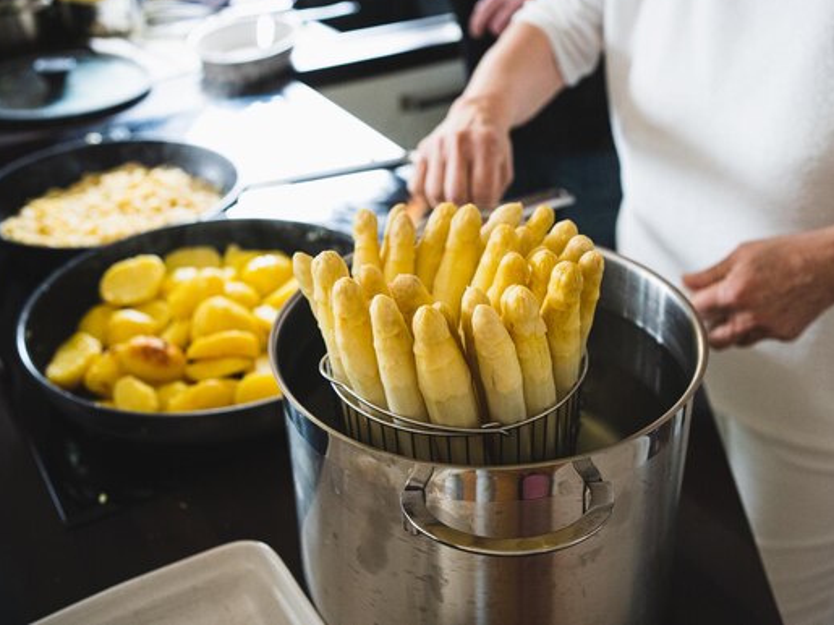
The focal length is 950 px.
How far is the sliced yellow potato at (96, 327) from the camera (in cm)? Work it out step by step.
Edge pixels: (111, 306), (102, 345)
True span ~ 4.1 cm
Span in pixels = sqrt((111 - 102)**2 + (345 - 306)**2) = 40 px
Depth = focal length * true span / span in pixels = 950 * 4.1 / 40 = 97.4 cm
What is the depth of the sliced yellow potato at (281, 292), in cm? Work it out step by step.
Edge pixels: (264, 304), (295, 279)
True span ~ 4.3 cm
Span in pixels = sqrt((295 - 264)**2 + (304 - 279)**2) = 40 px
Depth = focal length * true span / span in pixels = 950 * 4.3 / 40 = 102.1 cm
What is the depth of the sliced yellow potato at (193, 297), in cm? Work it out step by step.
Edge pixels: (170, 312), (220, 275)
True span ~ 6.5 cm
Span in pixels = sqrt((220 - 170)**2 + (312 - 275)**2) = 62 px
Depth = focal length * true span / span in pixels = 950 * 6.5 / 62 = 99.6 cm
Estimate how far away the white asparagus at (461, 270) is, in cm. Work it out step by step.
Edge pixels: (478, 209), (447, 317)
True span ~ 7.9 cm
Span in pixels = sqrt((478 - 447)**2 + (317 - 209)**2) = 112 px
Depth = focal length * true span / span in pixels = 950 * 7.9 / 112 = 67.0 cm
